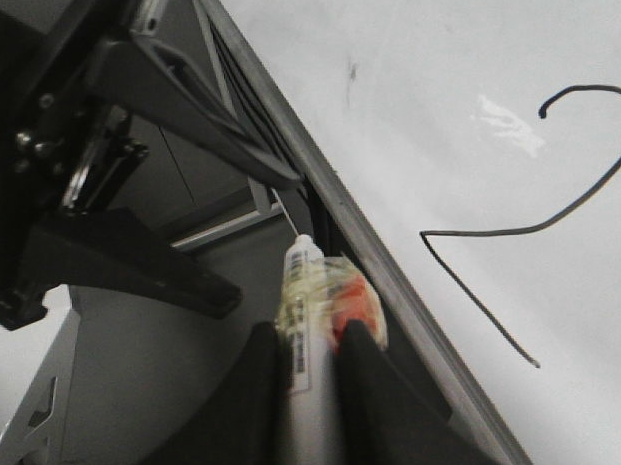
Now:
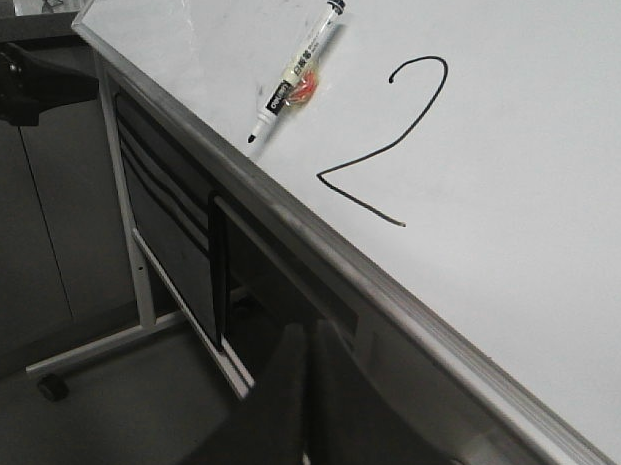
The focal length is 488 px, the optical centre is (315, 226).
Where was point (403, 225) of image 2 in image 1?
[536, 365]
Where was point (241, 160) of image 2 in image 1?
[328, 175]
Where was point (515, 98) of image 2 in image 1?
out of view
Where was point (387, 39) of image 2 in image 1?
[544, 32]
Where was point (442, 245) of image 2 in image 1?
[594, 426]
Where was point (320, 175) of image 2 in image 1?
[425, 236]
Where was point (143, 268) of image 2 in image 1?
hidden
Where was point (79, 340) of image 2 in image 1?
[204, 224]
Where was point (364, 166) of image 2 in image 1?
[488, 247]
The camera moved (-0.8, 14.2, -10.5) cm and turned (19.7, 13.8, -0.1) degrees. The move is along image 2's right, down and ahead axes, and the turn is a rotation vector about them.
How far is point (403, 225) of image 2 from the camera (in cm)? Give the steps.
Match in image 1: (536, 365)
Lens distortion: small
Without the rotation = (536, 365) rotated by (-19.7, -13.8, 0.1) degrees = (430, 554)
Disparity in y = 554 - 225 = 329 px
Pixels from centre = 554 - 226 = 328 px
Depth = (focal length * move down - pixels from centre * move ahead) / disparity = (488 * 14.2 - 328 * (-10.5)) / 329 = (6929.6 - (-3444)) / 329 = 10373.6 / 329 = 31.5 cm
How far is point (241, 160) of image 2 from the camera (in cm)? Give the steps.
Match in image 1: (328, 175)
Lens distortion: small
Without the rotation = (328, 175) rotated by (-19.7, -13.8, 0.1) degrees = (206, 347)
Disparity in y = 347 - 160 = 187 px
Pixels from centre = 347 - 226 = 121 px
Depth = (focal length * move down - pixels from centre * move ahead) / disparity = (488 * 14.2 - 121 * (-10.5)) / 187 = (6929.6 - (-1270.5)) / 187 = 8200.1 / 187 = 43.9 cm
